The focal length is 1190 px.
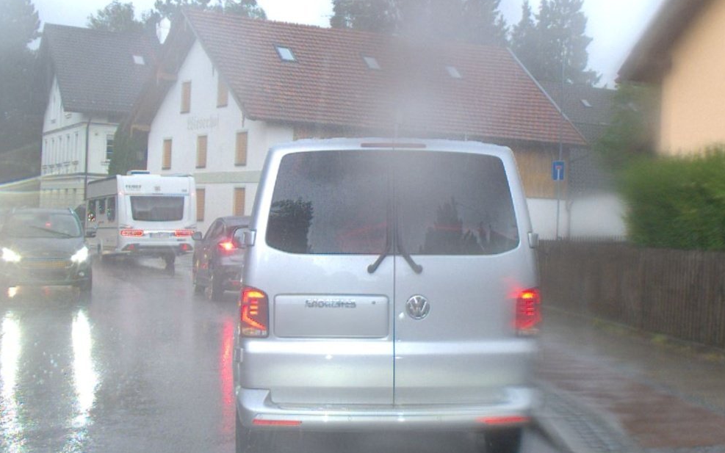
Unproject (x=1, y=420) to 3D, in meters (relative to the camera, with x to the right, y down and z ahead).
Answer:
(-2.66, 1.36, 8.84)

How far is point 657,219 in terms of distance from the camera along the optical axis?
48.8 feet

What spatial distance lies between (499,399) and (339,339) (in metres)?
0.94

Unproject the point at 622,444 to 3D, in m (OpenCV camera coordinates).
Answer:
(1.43, 1.14, 6.47)

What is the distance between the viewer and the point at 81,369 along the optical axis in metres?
11.9

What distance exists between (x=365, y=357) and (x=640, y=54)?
1491 cm

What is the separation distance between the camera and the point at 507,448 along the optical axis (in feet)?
21.5

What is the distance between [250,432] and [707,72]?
49.3 feet

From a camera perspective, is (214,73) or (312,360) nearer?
(312,360)

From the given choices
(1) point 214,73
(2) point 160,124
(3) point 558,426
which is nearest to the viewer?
(3) point 558,426

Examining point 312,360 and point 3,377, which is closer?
point 312,360

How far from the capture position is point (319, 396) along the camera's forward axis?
6488mm

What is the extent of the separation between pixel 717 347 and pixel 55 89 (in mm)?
68729

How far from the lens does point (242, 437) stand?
649 cm

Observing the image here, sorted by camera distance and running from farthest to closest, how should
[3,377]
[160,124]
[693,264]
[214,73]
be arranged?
[160,124] > [214,73] > [693,264] > [3,377]

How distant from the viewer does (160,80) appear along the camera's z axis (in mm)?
51833

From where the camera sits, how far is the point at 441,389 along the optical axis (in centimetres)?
660

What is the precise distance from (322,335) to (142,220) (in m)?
27.7

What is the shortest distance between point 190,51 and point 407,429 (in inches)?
1786

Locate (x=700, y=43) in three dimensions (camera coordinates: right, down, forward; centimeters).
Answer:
(571, -294, 1987)

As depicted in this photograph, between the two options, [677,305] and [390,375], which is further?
[677,305]

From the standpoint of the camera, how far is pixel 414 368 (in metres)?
6.61

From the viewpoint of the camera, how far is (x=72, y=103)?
66977 millimetres
